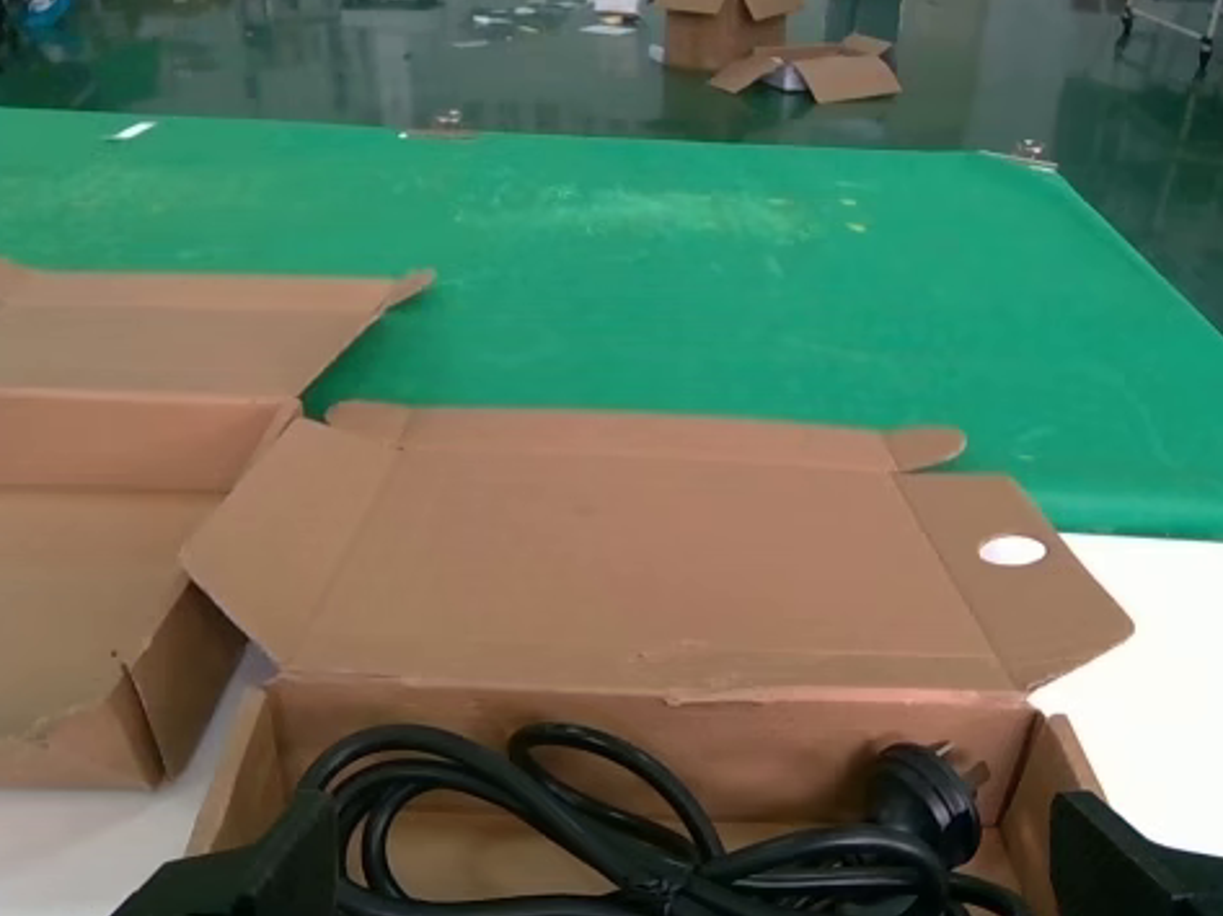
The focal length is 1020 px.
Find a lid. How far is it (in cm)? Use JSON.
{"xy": [694, 557], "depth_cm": 38.8}
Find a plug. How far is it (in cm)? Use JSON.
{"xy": [924, 798], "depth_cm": 27.4}
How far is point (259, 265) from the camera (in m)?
0.68
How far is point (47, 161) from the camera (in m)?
0.87
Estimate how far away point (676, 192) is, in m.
0.81
